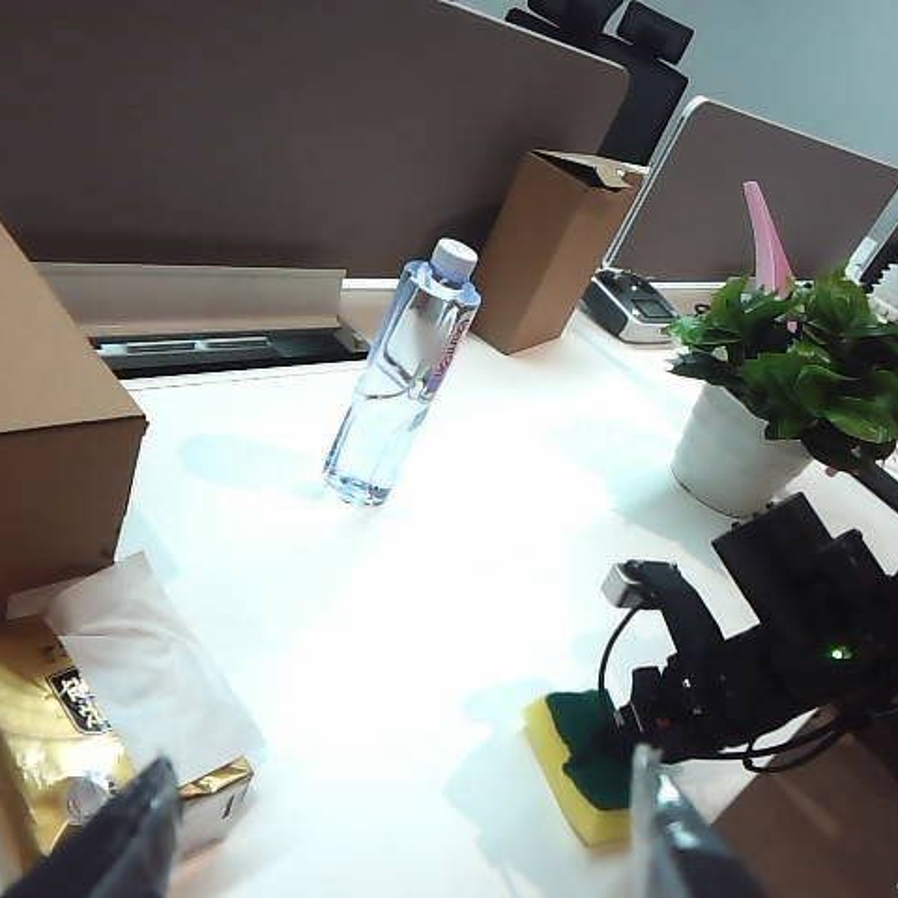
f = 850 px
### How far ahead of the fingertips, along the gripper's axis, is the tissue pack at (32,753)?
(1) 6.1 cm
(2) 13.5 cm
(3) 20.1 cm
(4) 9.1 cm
(3) 20.1 cm

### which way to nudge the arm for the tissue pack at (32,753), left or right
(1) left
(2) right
(1) left

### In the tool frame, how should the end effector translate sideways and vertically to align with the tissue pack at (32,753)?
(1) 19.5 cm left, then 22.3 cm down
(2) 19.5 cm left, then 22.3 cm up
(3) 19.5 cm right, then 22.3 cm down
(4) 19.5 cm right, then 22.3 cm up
(1) 19.5 cm left, then 22.3 cm down

